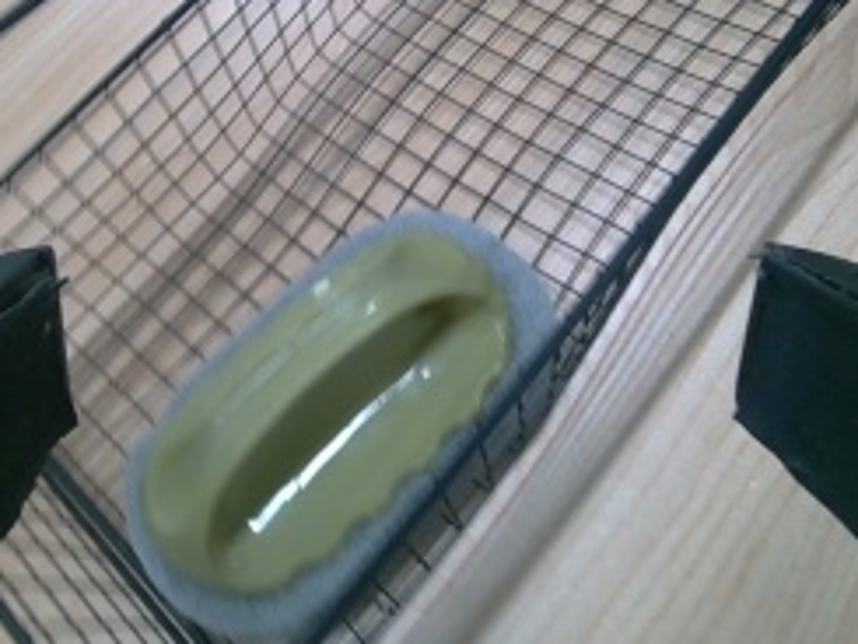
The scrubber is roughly 0.066 meters across.
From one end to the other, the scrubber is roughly 0.133 meters.
